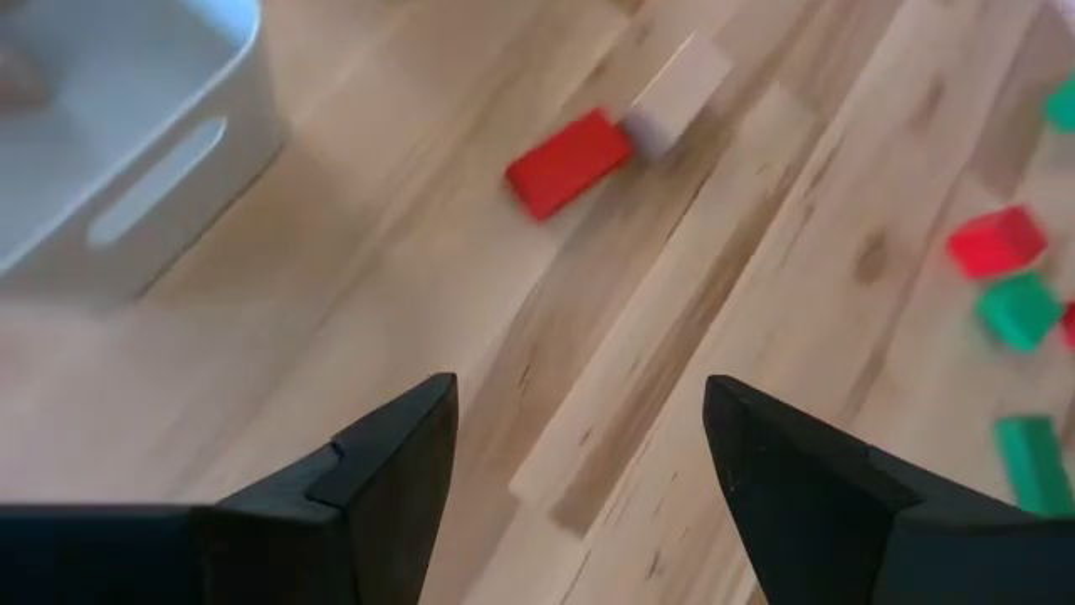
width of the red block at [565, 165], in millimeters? Maybe 30 mm.
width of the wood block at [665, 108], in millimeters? Maybe 27 mm.
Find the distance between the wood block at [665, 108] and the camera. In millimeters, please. 270 mm or so.
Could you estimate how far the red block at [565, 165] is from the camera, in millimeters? Approximately 270 mm.
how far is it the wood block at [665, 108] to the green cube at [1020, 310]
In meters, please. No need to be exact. It's about 0.24 m.
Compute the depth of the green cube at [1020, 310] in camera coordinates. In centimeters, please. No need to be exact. Depth: 31 cm.
